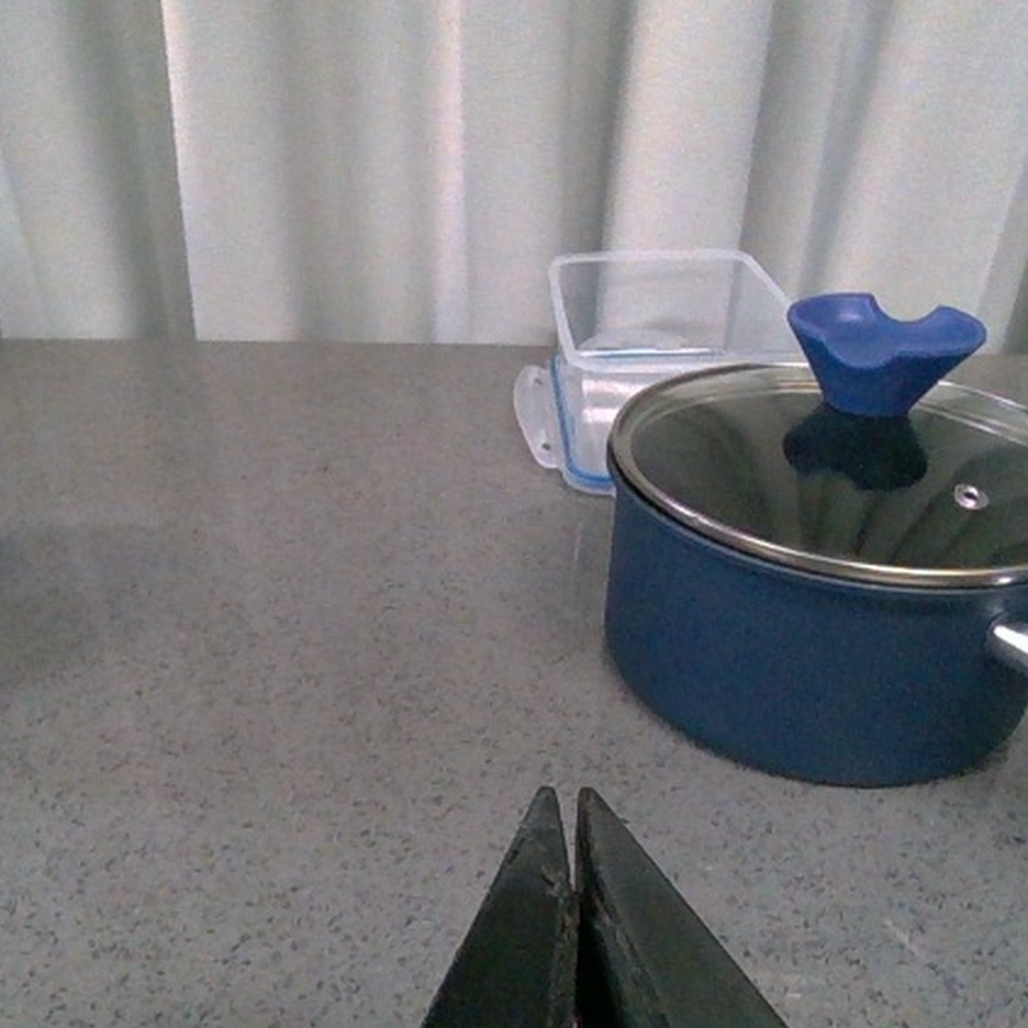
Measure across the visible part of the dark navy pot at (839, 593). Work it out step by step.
True size ≈ 16.5 cm
Opposite edges: (848, 296), (952, 773)
Size in the image = √((952 − 848)² + (773 − 296)²) = 488 px
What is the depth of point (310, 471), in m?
0.54
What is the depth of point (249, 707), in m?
0.36
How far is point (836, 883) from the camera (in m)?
0.29
